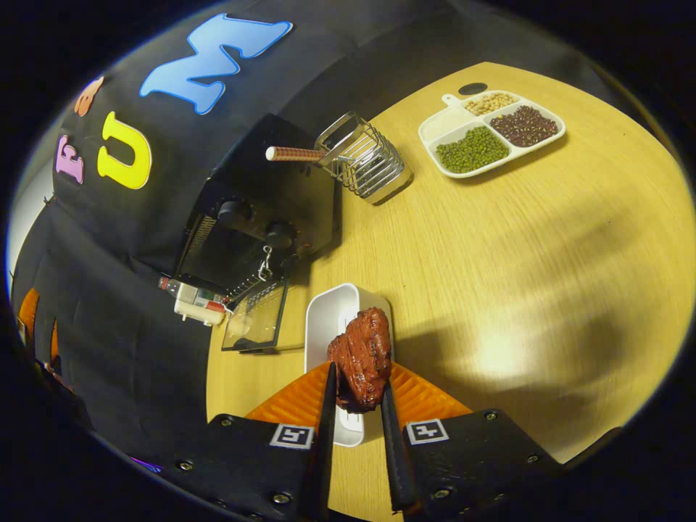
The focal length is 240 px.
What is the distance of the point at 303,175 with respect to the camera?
301 millimetres

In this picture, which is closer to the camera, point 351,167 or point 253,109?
point 351,167

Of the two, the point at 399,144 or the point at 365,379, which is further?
the point at 399,144

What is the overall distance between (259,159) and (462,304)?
11.09 inches

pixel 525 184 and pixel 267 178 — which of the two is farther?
pixel 267 178

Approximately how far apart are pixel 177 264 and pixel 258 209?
257 millimetres

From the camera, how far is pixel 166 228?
66.4 centimetres

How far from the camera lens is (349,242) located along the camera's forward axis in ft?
0.982

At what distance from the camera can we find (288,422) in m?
0.072

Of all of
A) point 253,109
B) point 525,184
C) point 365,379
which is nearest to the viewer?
point 365,379

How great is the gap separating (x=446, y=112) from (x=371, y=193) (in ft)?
0.531

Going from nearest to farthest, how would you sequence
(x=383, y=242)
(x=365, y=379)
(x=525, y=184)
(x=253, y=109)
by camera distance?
(x=365, y=379), (x=525, y=184), (x=383, y=242), (x=253, y=109)

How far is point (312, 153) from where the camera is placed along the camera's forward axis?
203 mm

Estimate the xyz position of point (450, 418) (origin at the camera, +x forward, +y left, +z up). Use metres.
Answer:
(0.063, -0.040, -0.069)

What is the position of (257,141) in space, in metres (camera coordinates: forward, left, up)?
(0.260, 0.123, 0.186)

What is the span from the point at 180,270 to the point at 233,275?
117 mm

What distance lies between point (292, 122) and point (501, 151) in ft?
1.403

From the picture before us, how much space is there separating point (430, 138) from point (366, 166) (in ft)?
0.294

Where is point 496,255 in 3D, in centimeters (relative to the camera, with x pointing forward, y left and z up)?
(14.6, -10.9, 0.5)

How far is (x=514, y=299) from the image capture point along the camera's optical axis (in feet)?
0.406

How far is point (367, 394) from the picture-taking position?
0.100 metres

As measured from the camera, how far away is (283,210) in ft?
0.850

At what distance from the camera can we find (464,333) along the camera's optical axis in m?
0.143
